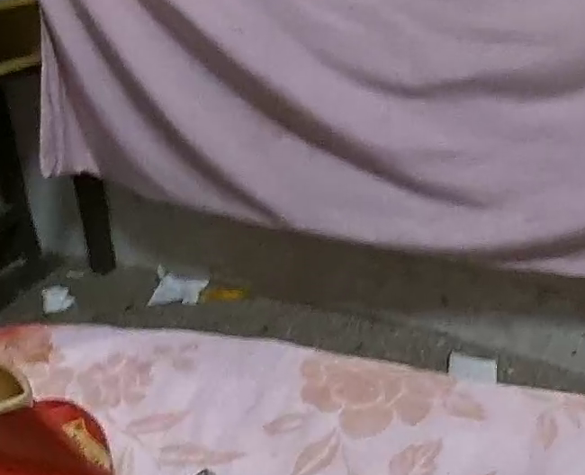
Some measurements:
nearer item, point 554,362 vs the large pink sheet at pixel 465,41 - the large pink sheet at pixel 465,41
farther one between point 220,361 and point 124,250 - point 124,250
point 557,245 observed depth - 33.1 inches
